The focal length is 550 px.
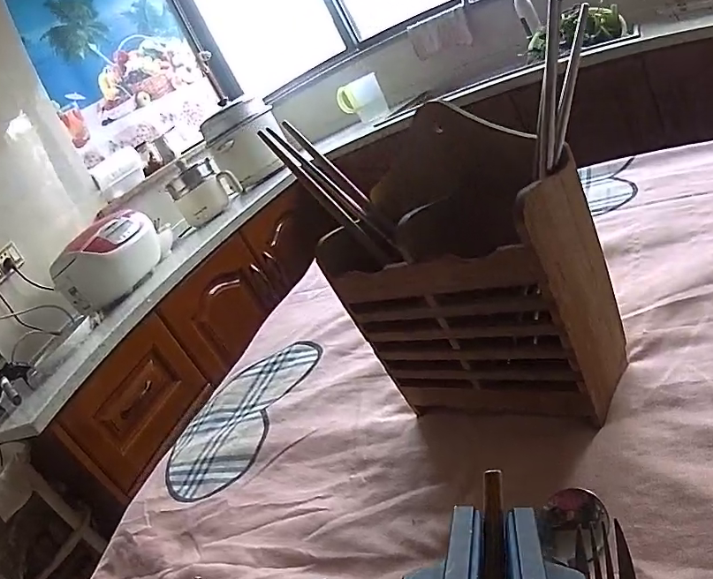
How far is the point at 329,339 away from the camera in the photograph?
0.549m

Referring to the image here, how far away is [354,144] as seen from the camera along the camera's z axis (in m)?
1.596

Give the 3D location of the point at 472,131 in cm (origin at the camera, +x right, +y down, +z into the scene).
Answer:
(6.0, -8.9, 29.1)

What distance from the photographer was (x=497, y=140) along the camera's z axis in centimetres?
28.4

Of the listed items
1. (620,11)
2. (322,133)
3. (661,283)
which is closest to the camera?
(661,283)

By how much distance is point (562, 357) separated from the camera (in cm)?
26.0

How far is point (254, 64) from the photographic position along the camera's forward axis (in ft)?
8.068

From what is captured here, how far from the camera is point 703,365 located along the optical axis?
0.261 m

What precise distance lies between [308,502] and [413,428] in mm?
88

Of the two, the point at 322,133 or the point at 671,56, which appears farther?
the point at 322,133

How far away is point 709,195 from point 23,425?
3.969 feet

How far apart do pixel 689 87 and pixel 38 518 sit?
185.2cm

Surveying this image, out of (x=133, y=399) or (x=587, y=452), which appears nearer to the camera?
(x=587, y=452)

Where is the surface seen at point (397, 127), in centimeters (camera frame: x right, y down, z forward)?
(9.9, -46.4, 151.1)

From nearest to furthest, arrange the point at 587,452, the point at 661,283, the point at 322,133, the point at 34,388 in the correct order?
the point at 587,452
the point at 661,283
the point at 34,388
the point at 322,133

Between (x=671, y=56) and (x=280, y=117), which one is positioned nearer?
(x=671, y=56)

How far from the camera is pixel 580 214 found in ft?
0.867

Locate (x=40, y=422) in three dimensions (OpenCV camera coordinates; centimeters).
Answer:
(-64.7, 22.4, 93.4)

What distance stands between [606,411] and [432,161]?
177mm

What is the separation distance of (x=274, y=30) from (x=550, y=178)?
2432 millimetres

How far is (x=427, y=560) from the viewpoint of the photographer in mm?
253

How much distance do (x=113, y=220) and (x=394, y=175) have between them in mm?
1295

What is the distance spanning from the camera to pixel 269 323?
0.685 meters
